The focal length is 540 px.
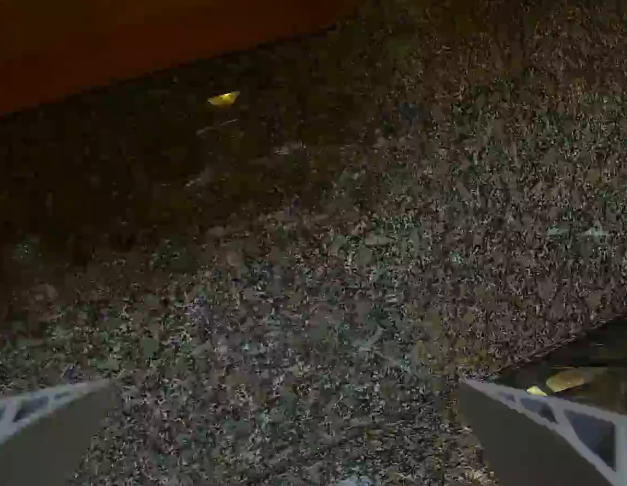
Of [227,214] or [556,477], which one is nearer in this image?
[556,477]

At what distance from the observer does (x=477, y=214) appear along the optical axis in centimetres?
64.8

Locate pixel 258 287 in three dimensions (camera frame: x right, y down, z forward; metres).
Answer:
(-0.057, 0.049, 0.571)

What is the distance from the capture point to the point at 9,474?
0.269 feet

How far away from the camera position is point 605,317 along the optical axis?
0.724 meters

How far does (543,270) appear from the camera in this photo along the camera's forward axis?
0.684 m

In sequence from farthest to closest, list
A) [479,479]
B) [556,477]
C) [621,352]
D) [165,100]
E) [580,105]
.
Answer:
[580,105] → [621,352] → [165,100] → [479,479] → [556,477]

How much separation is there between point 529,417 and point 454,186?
0.573m

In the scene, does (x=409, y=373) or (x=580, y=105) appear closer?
(x=409, y=373)

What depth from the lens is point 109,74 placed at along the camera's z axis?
473mm

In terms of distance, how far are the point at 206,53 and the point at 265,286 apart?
250 millimetres

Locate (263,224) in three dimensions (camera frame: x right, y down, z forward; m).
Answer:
(-0.052, -0.020, 0.568)

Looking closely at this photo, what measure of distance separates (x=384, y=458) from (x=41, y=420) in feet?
1.720

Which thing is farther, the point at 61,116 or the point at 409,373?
the point at 409,373

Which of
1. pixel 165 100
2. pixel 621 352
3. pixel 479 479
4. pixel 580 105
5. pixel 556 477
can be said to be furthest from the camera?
pixel 580 105

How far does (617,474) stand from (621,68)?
795 mm

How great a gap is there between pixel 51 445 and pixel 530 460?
86 mm

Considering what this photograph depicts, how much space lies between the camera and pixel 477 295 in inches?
25.78

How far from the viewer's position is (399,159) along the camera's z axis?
0.612m

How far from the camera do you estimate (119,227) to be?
0.523m

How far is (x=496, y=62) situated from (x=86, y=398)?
0.655m

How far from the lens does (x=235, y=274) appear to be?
56.2 cm

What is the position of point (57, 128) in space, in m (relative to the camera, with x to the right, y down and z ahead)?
(-0.251, -0.113, 0.499)
